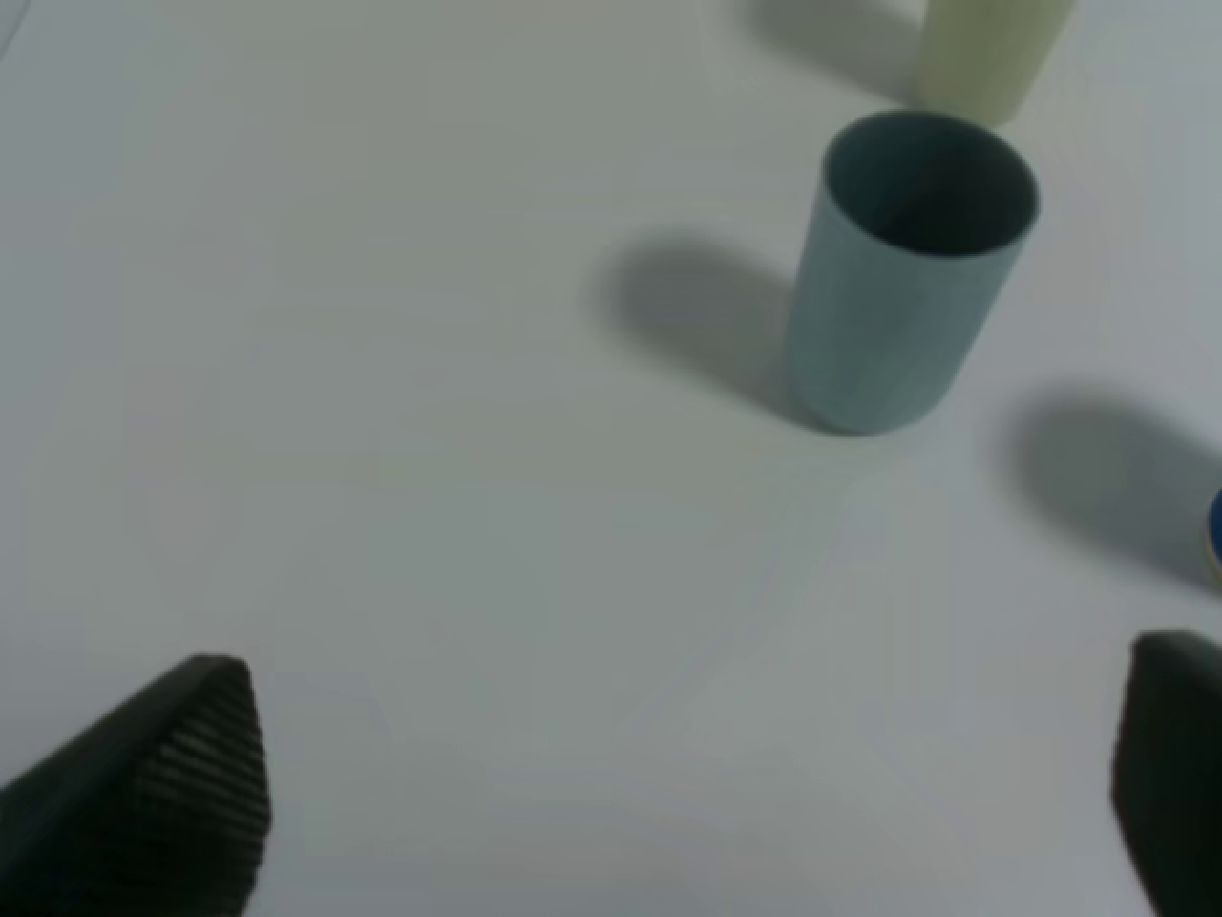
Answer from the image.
Estimate depth: the teal cup seen at (927, 209). Use centimeters. About 40.5cm.
Measure the teal cup seen at (927, 209) for me, longest side. Use centimeters. About 10.7cm.
Not the pixel distance, the real one: how far is the teal cup seen at (927, 209) from the pale yellow-green tumbler seen at (986, 46)? Use centimeters. About 14.2cm.
To pick up the teal cup seen at (927, 209), how wide is it across? Use centimeters. About 6.1cm.
